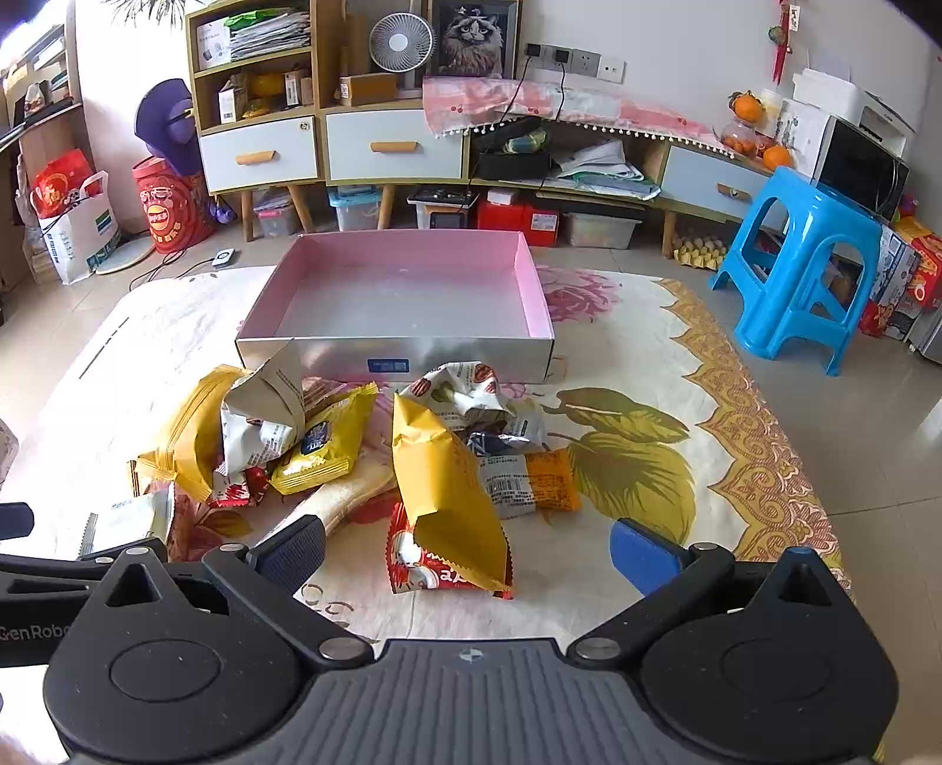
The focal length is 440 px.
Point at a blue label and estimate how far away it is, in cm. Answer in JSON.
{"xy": [377, 365], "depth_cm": 33.4}
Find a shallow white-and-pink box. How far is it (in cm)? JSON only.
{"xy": [390, 306], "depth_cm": 42.0}
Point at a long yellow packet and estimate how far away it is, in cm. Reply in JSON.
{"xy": [453, 516], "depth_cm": 17.7}
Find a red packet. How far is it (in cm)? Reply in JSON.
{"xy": [413, 569], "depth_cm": 23.2}
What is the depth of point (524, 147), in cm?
96.5
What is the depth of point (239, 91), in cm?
85.3
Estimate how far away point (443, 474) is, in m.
0.195
